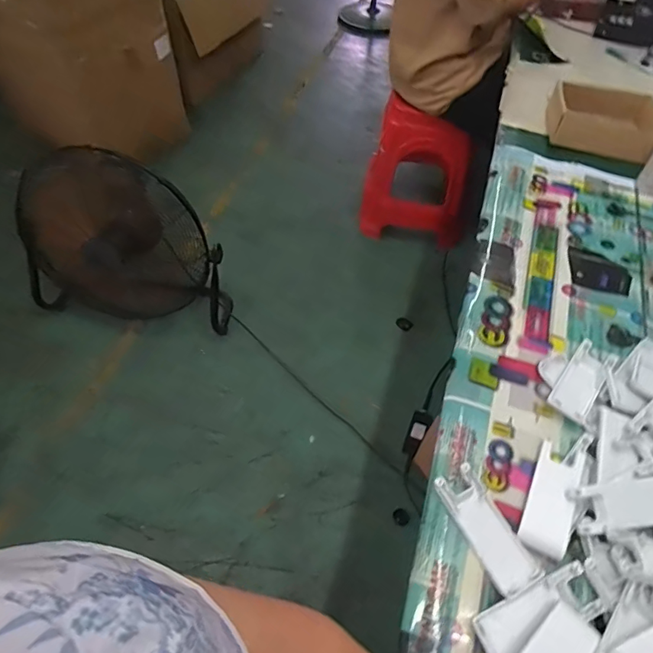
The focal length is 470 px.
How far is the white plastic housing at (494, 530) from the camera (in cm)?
41.1
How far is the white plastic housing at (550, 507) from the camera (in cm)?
42.6
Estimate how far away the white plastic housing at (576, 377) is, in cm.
50.2
